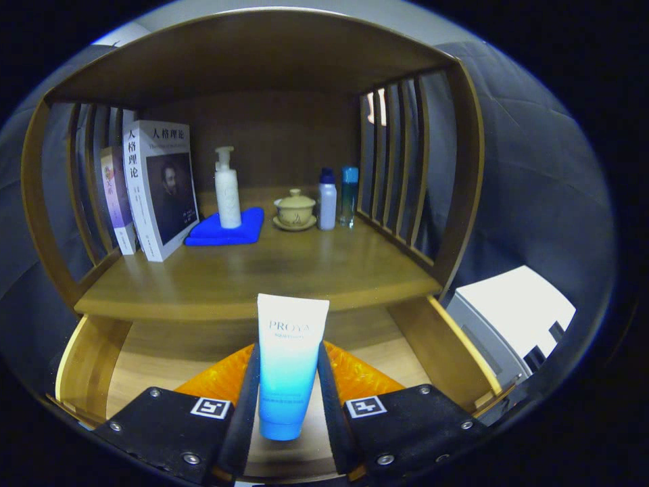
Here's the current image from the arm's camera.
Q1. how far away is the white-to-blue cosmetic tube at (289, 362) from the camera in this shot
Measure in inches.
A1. Roughly 4.6 in

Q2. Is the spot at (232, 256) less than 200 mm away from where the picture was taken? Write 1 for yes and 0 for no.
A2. 0

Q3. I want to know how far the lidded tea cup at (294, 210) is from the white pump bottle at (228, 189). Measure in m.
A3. Roughly 0.134 m

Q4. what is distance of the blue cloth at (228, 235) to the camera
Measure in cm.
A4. Roughly 36.5 cm

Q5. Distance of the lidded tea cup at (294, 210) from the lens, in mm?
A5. Roughly 403 mm

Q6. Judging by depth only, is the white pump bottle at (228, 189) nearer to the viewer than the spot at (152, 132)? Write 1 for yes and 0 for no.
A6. 0

